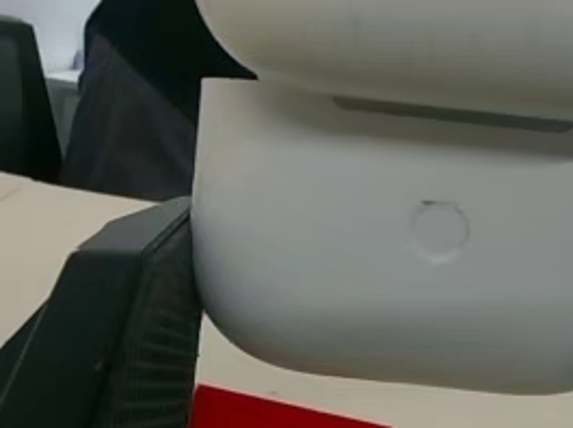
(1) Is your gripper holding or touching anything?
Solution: Yes, the white case's left side.
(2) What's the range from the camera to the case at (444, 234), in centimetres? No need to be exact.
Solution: 8 centimetres
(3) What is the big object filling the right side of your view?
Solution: It is a white, rounded case that looks like an earbud charging case, with a round button on it.
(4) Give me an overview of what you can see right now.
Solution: A white, rounded case with a round button and a hinge strip fills much of the view, with a dark, ridged gripper finger to its left. Below is a pale tabletop with part of something flat and red at the bottom edge. Dark shapes, including what looks like a chair back, are in the background.
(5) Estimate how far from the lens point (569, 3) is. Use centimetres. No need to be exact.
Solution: 7 centimetres
